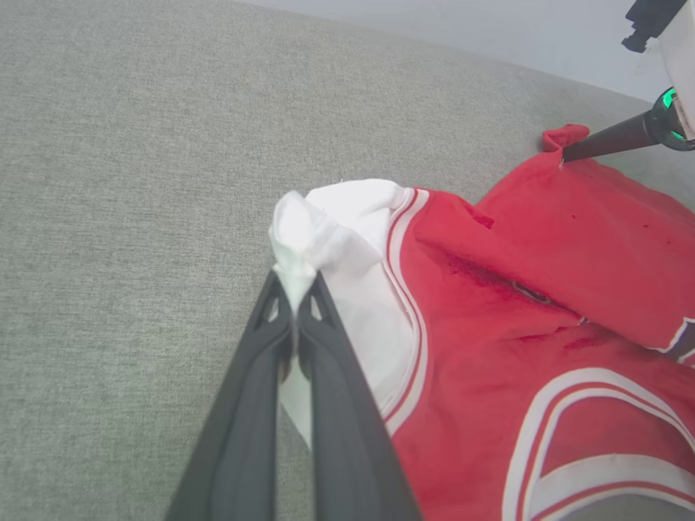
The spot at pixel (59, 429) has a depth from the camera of 12.9 centimetres.
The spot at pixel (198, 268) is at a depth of 17.6 centimetres.
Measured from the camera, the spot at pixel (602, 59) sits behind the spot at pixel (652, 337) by 47.2 centimetres.
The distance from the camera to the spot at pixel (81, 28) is 24.2 centimetres.
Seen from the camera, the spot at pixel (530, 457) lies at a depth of 18.1 centimetres.
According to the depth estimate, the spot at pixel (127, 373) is 14.6 centimetres from the camera.
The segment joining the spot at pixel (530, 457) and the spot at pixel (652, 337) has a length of 11.1 centimetres.
